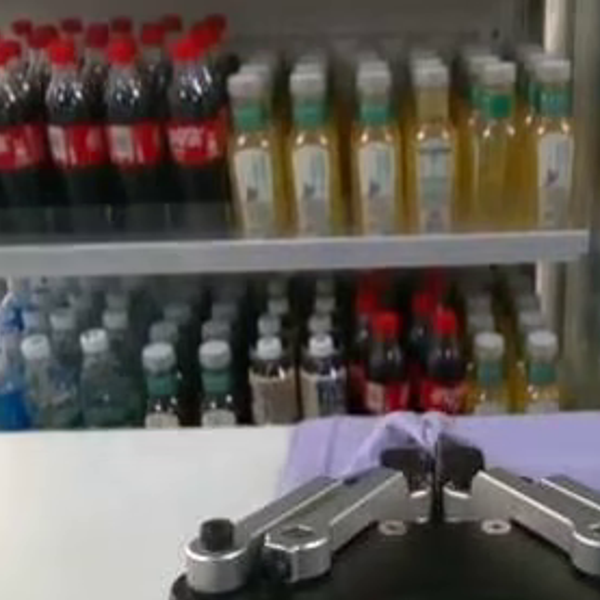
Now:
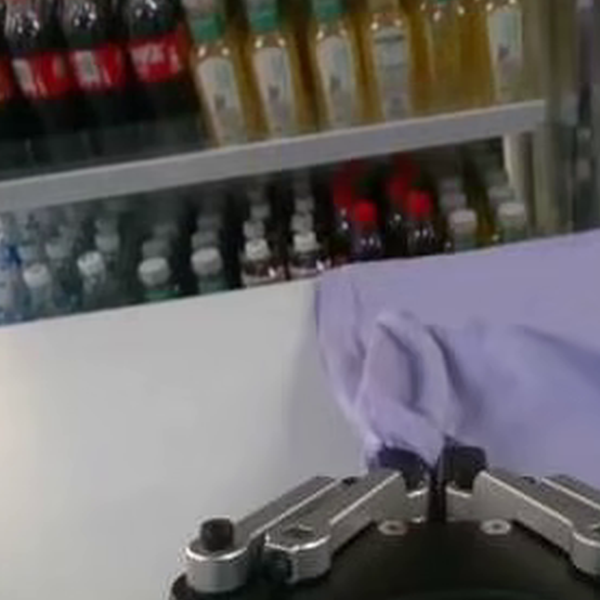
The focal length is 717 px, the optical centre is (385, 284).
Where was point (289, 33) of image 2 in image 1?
[332, 133]
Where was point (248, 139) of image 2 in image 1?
[276, 234]
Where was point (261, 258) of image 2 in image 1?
[272, 358]
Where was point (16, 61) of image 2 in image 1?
[51, 128]
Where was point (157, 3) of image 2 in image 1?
[202, 87]
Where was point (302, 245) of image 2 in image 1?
[316, 350]
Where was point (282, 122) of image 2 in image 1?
[314, 221]
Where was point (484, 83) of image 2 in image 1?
[527, 206]
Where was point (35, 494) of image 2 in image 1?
out of view
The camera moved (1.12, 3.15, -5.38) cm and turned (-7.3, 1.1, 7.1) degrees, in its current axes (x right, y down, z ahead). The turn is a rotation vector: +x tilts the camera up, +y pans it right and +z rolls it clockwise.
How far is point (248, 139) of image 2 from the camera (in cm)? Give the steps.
In image 1: (276, 234)
Lens distortion: small
Corrected for the turn = (276, 234) rotated by (7.3, -1.1, -7.1) degrees = (249, 156)
Disparity in y = 156 - 139 = 17 px
Pixels from centre = 156 - 284 = -128 px
Depth = (focal length * move down - pixels from centre * move ahead) / disparity = (717 * 3.15 - (-128) * (-5.38)) / 17 = (2258.55 - 688.64) / 17 = 1569.91 / 17 = 92.3 cm
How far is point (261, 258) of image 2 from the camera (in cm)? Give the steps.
In image 1: (272, 358)
Lens distortion: small
Corrected for the turn = (272, 358) rotated by (7.3, -1.1, -7.1) degrees = (263, 281)
Disparity in y = 281 - 258 = 23 px
Pixels from centre = 281 - 284 = -3 px
Depth = (focal length * move down - pixels from centre * move ahead) / disparity = (717 * 3.15 - (-3) * (-5.38)) / 23 = (2258.55 - 16.14) / 23 = 2242.41 / 23 = 97.5 cm
